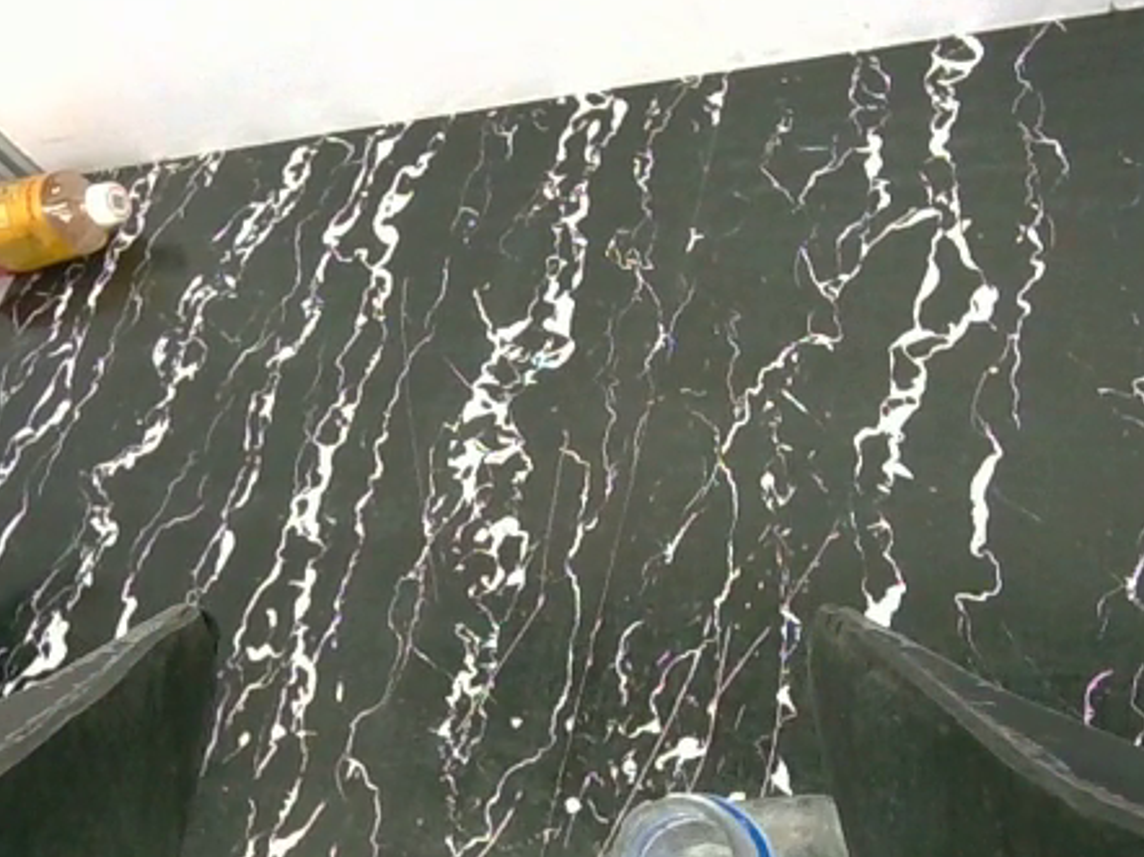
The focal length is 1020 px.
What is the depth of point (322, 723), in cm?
51.5
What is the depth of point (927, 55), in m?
0.560
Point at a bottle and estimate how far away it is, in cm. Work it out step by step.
Position in the image: (47, 218)
Edge pixels: (18, 182), (36, 268)
Span in the image = sqrt((36 - 18)**2 + (268 - 182)**2) = 88 px
Real span ~ 6.7 cm
Depth = focal length * real span / span in the image = 1020 * 6.7 / 88 = 77.7 cm
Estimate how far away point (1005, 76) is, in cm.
53.2
